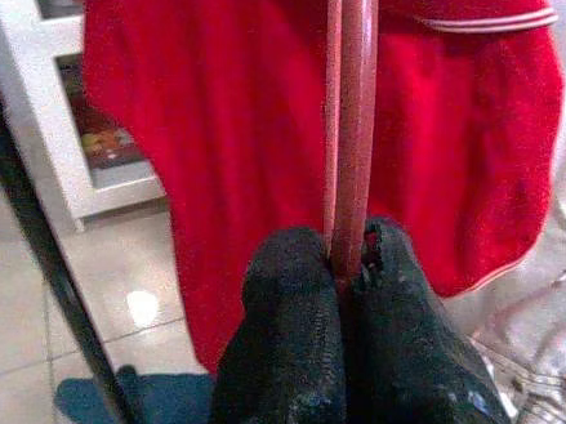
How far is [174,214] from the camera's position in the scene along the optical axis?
58.0 centimetres

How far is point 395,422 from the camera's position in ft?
0.197

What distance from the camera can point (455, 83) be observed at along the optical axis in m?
0.367

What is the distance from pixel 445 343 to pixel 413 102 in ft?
1.112

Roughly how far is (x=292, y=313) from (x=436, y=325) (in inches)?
0.72

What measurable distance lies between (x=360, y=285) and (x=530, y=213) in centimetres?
38.0

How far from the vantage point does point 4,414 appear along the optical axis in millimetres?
890

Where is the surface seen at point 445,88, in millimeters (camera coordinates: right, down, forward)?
(115, -87, 371)

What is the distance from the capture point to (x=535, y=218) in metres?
0.415

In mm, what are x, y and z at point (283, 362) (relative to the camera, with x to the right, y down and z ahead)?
(0, 18, 62)

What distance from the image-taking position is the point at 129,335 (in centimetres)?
99.6

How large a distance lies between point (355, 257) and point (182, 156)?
456 millimetres

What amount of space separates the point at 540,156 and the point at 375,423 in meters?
0.369

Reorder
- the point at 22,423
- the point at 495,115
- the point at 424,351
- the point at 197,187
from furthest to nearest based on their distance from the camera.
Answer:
the point at 22,423 → the point at 197,187 → the point at 495,115 → the point at 424,351

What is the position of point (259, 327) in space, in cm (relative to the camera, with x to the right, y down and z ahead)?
(-0.3, 1.5, 6.9)

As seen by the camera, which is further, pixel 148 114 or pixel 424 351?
pixel 148 114

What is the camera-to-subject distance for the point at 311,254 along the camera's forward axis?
80mm

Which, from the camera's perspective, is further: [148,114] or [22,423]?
[22,423]

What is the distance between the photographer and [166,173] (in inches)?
21.08

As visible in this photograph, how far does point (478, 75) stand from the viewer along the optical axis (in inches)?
14.13

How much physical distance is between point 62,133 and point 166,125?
1.902 feet

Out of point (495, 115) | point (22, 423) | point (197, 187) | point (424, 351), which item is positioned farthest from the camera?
point (22, 423)

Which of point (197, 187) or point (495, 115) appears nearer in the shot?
point (495, 115)
